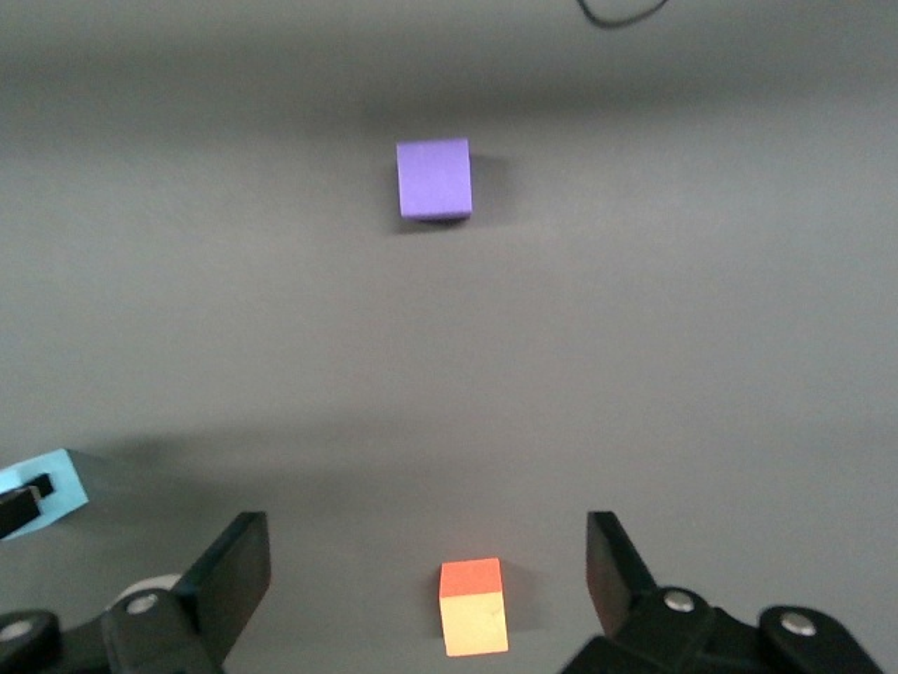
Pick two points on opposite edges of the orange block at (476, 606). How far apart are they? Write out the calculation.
Physical span ≈ 6.2 cm
Edge pixels: (439, 610), (503, 604)
Span in pixels = √((503 − 439)² + (610 − 604)²) = 64 px
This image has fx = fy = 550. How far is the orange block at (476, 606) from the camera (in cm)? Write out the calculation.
Depth = focal length × physical span / span in pixels = 550 × 6.2 / 64 = 53.3 cm
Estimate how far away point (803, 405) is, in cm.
54.1
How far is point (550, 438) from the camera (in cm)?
55.1
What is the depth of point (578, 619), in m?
0.575
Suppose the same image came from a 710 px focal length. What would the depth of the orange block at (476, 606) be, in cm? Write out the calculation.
Depth = focal length × physical span / span in pixels = 710 × 6.2 / 64 = 68.8 cm
